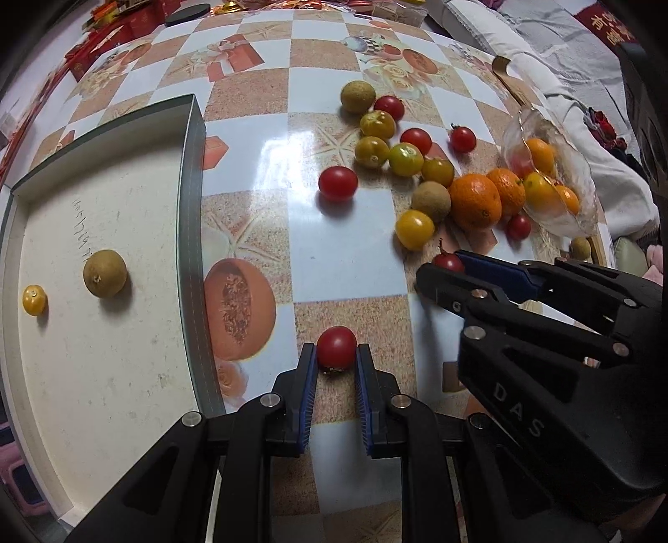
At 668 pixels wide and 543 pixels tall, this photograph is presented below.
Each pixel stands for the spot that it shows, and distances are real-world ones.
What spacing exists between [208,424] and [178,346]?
0.207 feet

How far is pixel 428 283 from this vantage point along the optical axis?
0.13 metres

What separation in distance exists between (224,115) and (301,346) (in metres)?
0.17

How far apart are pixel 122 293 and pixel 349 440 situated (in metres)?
0.16

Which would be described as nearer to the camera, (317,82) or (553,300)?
(553,300)

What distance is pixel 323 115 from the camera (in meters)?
0.16

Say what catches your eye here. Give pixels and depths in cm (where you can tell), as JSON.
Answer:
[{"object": "small yellow kumquat", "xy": [34, 299]}, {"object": "white tray", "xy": [104, 376]}, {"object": "red cherry tomato", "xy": [336, 347], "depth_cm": 11.7}, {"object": "bed", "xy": [563, 50]}, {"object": "longan", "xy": [104, 273]}]

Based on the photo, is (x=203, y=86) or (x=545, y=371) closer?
(x=545, y=371)

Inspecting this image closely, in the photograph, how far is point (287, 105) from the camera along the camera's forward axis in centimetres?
15.5

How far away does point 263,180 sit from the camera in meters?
0.14

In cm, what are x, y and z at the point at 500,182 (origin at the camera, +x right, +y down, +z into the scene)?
(11.6, -7.3, 14.5)

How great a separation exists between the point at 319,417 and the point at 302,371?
1.79 inches

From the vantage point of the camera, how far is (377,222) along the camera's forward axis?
0.15 meters

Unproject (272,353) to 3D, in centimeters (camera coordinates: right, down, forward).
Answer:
(-3.3, 3.5, 12.7)

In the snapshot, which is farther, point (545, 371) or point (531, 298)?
point (531, 298)

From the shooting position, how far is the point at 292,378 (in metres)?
0.10

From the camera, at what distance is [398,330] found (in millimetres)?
140

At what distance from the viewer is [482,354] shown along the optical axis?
61 millimetres
